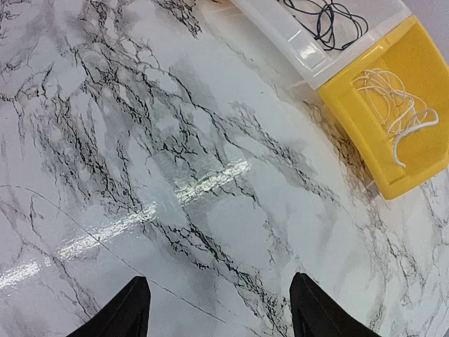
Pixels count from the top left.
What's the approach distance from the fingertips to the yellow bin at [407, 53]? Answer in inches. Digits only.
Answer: 7.1
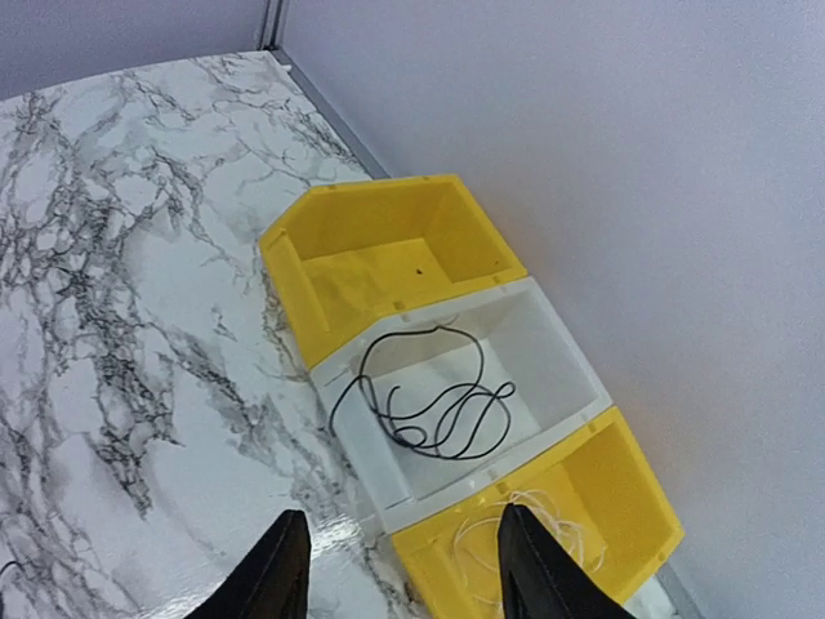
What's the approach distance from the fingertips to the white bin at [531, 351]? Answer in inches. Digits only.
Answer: 9.3
